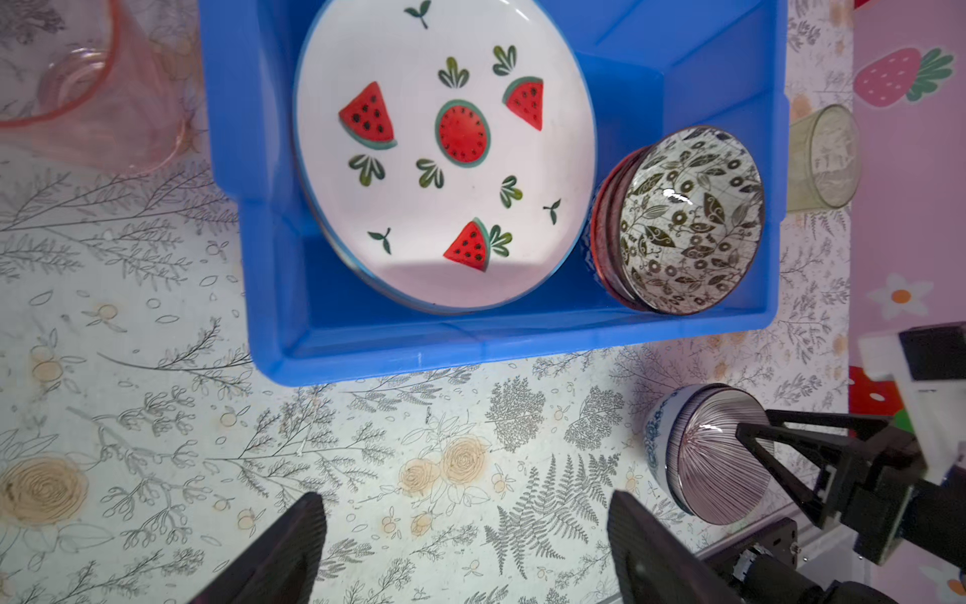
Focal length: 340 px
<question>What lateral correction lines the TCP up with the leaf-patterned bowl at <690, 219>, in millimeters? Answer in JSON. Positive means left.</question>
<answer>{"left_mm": -185}</answer>
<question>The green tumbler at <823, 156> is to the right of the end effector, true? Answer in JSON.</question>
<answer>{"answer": true}</answer>
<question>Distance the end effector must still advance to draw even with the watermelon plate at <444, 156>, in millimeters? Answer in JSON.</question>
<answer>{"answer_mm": 191}</answer>
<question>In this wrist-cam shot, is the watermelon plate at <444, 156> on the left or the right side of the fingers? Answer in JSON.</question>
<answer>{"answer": "left"}</answer>
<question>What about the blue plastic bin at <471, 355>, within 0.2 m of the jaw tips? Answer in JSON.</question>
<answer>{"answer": true}</answer>
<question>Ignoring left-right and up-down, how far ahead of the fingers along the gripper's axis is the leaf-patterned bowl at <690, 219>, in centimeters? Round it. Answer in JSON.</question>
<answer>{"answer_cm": 22}</answer>
